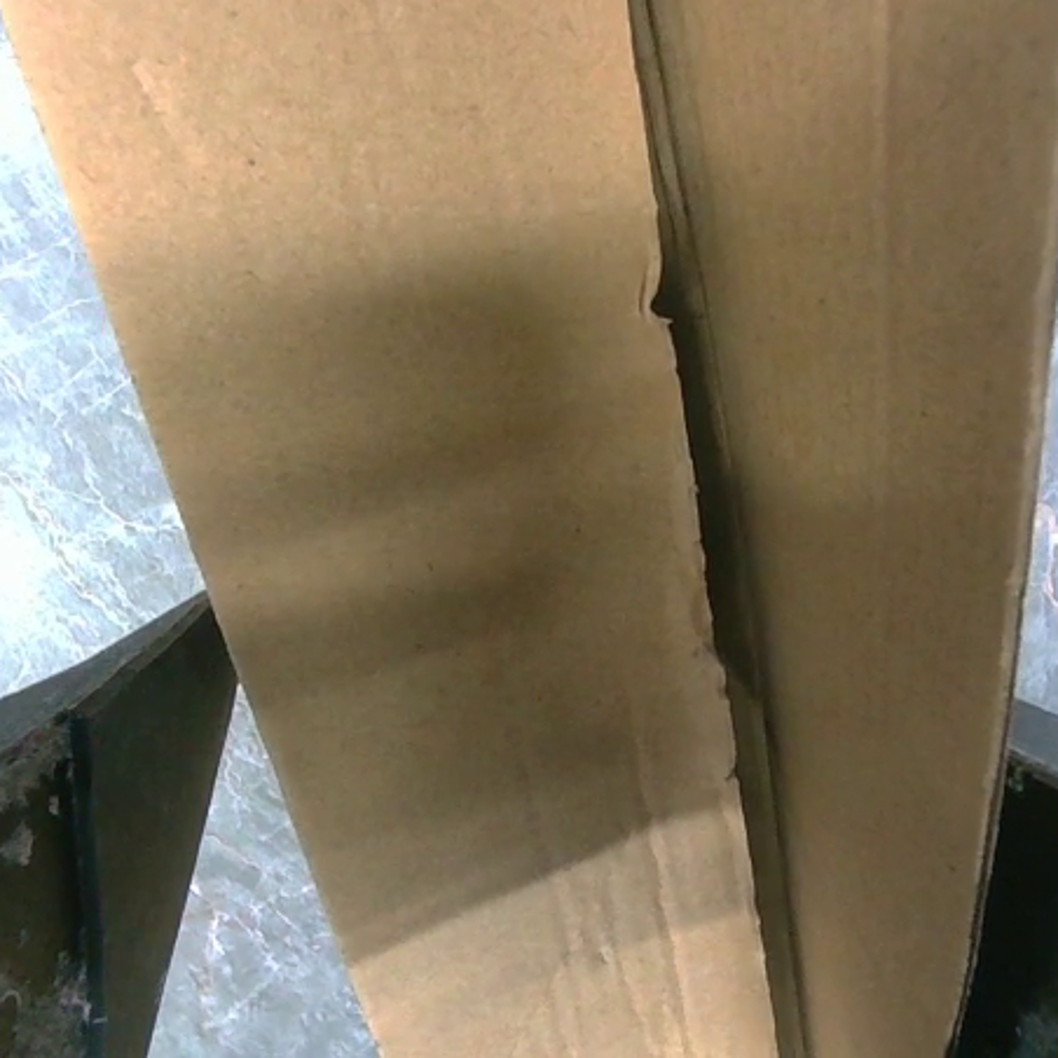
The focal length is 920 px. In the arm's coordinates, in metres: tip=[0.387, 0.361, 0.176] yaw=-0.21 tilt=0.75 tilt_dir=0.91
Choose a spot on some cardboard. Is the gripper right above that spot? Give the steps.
Cardboard: pixel (359, 169)
Going straight down, the gripper lands at: (499, 609)
Gap right in the image ~ -0.030 m
Gap up in the image ~ 0.062 m
Image right, in the arm's axes = (cos(yaw), sin(yaw)) = (cos(-0.21), sin(-0.21)) = (0.978, -0.208)
Image up, in the arm's axes = (-sin(yaw), cos(yaw)) = (0.208, 0.978)
Move = gap right * image right + gap up * image up = -0.030 * (0.978, -0.208) + 0.062 * (0.208, 0.978) = (-0.016, 0.067) m
Goal = tip + move = (0.387, 0.361) + (-0.016, 0.067) = (0.371, 0.428) m
Length of the move = sqrt((-0.016)**2 + 0.067**2) = 0.069 m
Lined up (within 0.02 m)? 0.069 >= 0.02, so no
